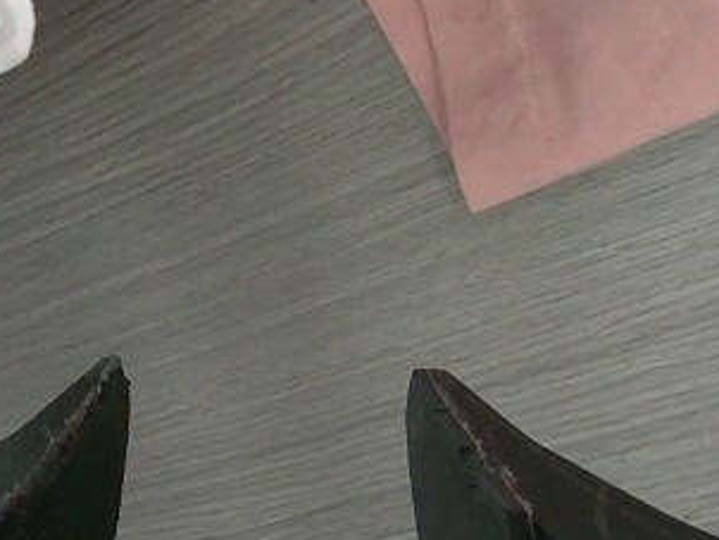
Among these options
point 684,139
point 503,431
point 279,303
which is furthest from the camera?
point 279,303

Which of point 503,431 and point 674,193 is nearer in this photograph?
point 503,431

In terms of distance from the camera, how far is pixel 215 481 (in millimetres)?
327

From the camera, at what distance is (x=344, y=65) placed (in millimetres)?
273

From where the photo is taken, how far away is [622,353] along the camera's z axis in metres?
0.271

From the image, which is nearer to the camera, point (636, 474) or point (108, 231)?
point (636, 474)

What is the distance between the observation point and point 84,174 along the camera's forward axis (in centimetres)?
31.1

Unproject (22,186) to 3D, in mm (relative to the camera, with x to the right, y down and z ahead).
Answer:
(-118, -29, 320)

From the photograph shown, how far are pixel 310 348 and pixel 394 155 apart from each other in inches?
2.72

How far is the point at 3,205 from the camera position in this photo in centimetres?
32.5

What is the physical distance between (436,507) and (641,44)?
16.0 centimetres

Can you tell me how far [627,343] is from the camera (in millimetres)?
269

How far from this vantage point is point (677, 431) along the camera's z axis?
0.271 meters

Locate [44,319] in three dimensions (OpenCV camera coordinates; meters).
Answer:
(-0.115, 0.018, 0.333)

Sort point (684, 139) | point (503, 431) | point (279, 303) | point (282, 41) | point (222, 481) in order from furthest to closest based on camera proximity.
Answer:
point (222, 481)
point (279, 303)
point (282, 41)
point (684, 139)
point (503, 431)

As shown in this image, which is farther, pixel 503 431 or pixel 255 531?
pixel 255 531

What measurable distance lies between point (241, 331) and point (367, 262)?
0.169 ft

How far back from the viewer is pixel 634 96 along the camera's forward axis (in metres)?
0.240

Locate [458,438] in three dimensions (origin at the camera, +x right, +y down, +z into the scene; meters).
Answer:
(0.011, 0.019, 0.109)

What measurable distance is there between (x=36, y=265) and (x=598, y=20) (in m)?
0.205

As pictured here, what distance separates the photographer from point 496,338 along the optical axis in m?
0.281

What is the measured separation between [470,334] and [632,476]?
0.063 metres

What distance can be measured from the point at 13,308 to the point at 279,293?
0.108 metres
